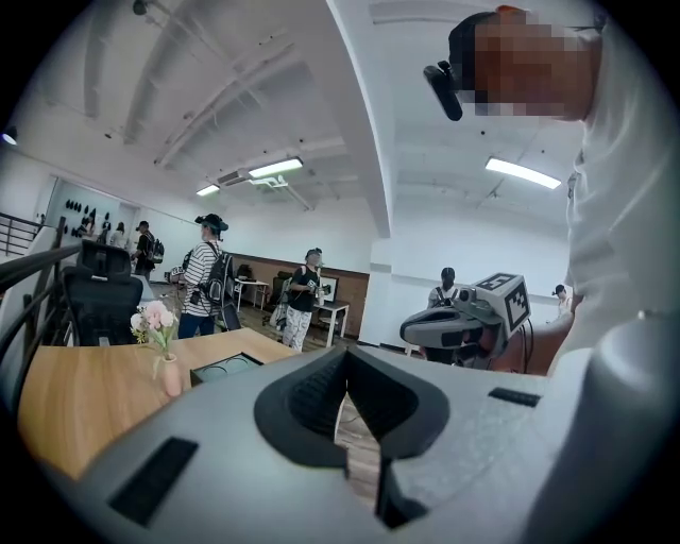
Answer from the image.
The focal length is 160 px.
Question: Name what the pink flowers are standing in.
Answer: A small pinkish vase.

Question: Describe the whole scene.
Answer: A fisheye view shows a bright, white-walled room with ceiling lights, desks and several people standing around, some wearing headgear and backpacks. A wooden table with flowers and a dark tray is on the left, beside a black office chair. Grey gripper hardware with black jaws fills the foreground, and a person in a white top is close by on the right.

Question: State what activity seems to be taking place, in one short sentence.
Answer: A person seems to be using hand-held grippers near a table, perhaps to record demonstrations.

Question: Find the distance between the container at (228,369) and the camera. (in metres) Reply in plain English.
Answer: Relative to the camera, the container at (228,369) sits at a depth of 0.5 m.

